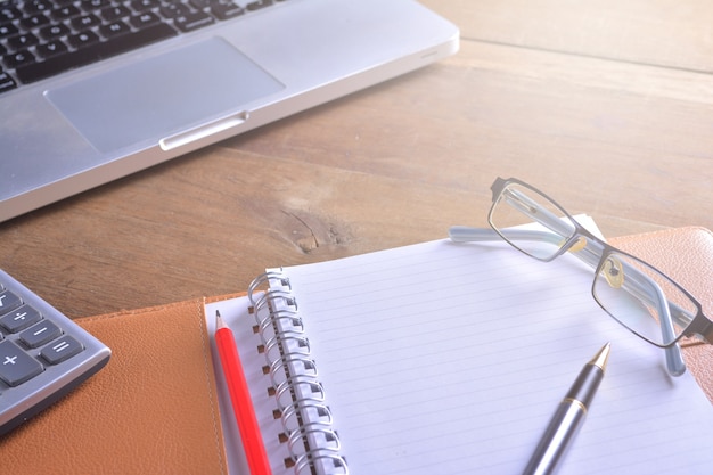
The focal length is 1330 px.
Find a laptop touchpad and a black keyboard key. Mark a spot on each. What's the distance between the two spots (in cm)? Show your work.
Laptop touchpad: at (163, 95), depth: about 65.9 cm
Black keyboard key: at (93, 52), depth: about 67.9 cm
Difference across the image: about 4.5 cm
Depth difference = 67.9 - 65.9 = 2.0 cm
Straight-line distance = sqrt(difference across the image^2 + depth difference^2) = sqrt(4.5^2 + 2.0^2) = 4.9 cm
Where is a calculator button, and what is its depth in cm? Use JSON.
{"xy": [60, 350], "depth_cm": 51.5}
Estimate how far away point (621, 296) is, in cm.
54.5
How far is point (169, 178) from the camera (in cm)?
63.7
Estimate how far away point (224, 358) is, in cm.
52.4
